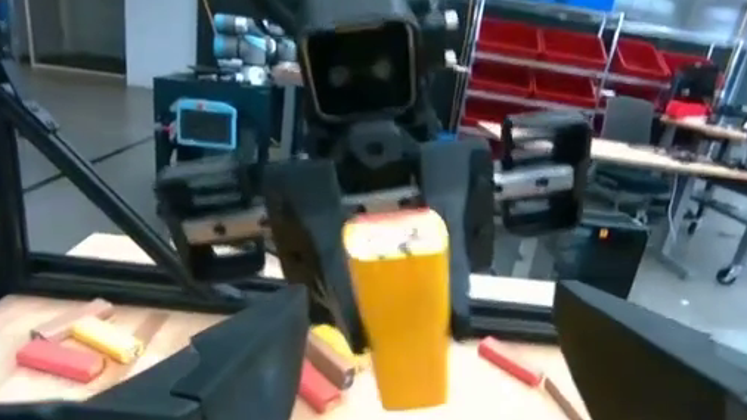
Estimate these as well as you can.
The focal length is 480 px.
Question for the scene: gripper goes 2 cm ahead in its facing direction — is the block seen at (405,307) still beyond it? Answer yes or no.
Answer:
no
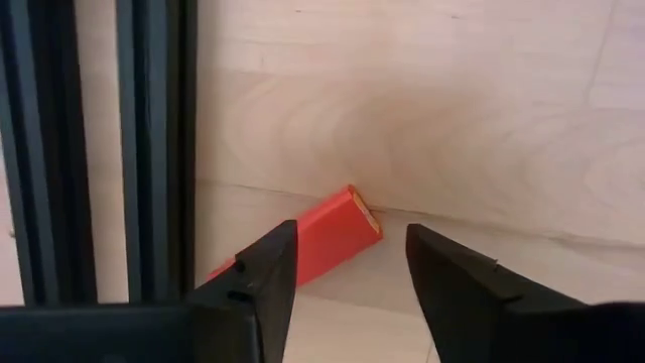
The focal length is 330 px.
Question for the scene: gripper goes 3 cm ahead in its facing direction — is the block seen at (307,240) still beyond it? Answer yes or no.
Answer:
no
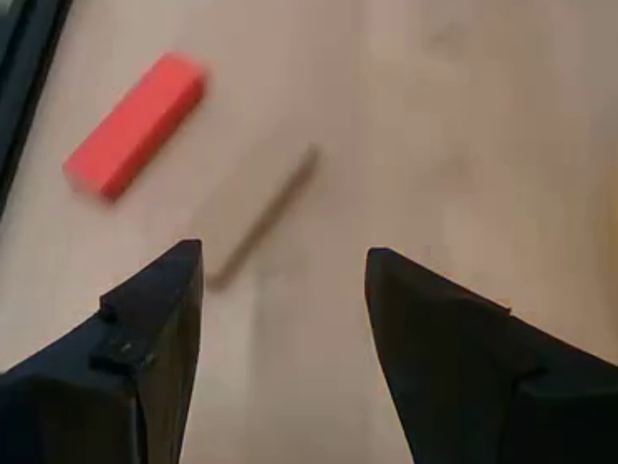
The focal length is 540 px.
Question for the scene: gripper goes 25 cm ahead in its facing direction — is the tan block seen at (262,212) still beyond it? Answer yes or no.
Answer:
no
